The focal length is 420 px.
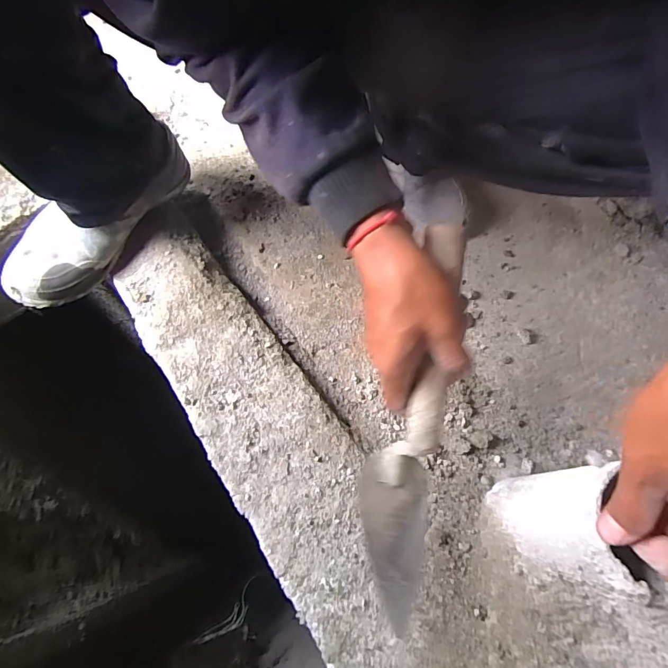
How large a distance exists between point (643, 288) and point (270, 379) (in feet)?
1.69

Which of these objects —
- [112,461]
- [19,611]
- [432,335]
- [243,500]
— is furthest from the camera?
[112,461]

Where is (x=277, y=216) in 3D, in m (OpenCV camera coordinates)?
(-0.078, -0.162, 0.577)

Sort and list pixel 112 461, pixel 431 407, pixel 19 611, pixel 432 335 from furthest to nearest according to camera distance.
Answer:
pixel 112 461 → pixel 19 611 → pixel 431 407 → pixel 432 335

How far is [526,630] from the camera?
35.7 centimetres

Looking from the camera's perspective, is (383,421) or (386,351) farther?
(383,421)

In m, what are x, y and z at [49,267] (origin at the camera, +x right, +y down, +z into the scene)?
(-0.308, -0.072, 0.452)

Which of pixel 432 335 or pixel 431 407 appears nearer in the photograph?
pixel 432 335

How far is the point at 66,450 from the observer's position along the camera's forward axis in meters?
0.78

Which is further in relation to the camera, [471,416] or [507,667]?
[471,416]

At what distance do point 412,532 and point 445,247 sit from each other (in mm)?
241

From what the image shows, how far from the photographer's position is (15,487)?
59.8cm

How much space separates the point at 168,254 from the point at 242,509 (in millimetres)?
306

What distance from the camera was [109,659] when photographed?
0.54 m

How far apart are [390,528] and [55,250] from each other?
1.464 ft

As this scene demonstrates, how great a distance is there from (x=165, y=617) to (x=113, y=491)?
26.7 cm

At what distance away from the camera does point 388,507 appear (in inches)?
14.14

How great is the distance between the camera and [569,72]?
308 millimetres

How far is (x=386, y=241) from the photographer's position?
28.9 centimetres

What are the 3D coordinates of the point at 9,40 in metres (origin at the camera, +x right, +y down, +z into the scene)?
(-0.221, -0.200, 0.285)

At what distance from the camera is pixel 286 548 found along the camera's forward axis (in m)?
0.39

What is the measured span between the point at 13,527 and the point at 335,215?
602 mm

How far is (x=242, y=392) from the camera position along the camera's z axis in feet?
1.47
